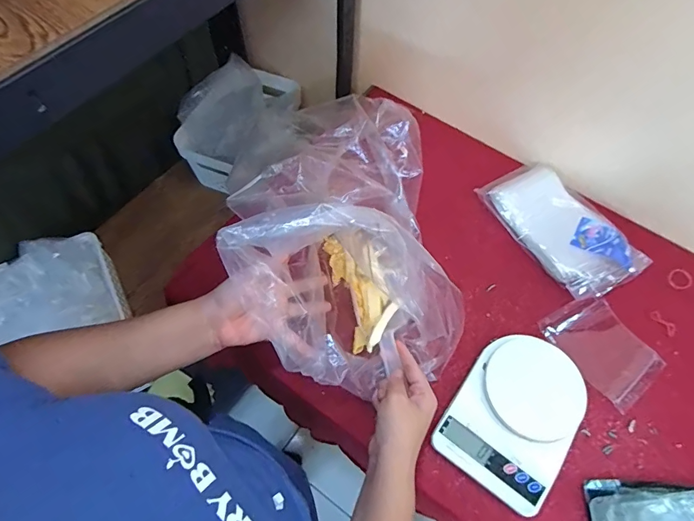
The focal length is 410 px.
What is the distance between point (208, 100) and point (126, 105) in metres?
0.181

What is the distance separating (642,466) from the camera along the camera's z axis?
47.4 centimetres

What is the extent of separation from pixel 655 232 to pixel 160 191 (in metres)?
0.899

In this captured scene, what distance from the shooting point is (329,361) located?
1.441ft

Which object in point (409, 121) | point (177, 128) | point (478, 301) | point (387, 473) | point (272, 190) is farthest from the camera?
point (177, 128)

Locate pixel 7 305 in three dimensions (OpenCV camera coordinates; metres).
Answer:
(-0.508, 0.068, 0.621)

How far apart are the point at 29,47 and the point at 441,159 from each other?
0.516 m

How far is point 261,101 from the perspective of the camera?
0.817 metres

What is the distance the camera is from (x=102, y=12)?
0.335 m

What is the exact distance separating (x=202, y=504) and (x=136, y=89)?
59.0 centimetres

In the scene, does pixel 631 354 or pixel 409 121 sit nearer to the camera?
pixel 631 354

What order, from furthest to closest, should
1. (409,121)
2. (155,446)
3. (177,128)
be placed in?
(177,128)
(409,121)
(155,446)

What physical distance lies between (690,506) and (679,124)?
49.5 centimetres

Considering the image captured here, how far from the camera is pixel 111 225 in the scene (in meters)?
0.820

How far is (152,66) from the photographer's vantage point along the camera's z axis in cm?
61.1

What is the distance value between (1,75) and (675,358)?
0.755 m

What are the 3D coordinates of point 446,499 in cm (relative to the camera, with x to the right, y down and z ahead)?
(10.7, 25.9, 44.9)

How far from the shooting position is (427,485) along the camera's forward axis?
452mm

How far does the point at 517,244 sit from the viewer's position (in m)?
0.597

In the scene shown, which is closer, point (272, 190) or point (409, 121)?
point (272, 190)

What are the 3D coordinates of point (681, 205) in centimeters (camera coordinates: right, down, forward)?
(50.5, -8.4, 62.5)

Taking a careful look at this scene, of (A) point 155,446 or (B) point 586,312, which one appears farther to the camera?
(B) point 586,312

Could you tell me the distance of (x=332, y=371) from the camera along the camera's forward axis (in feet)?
1.429
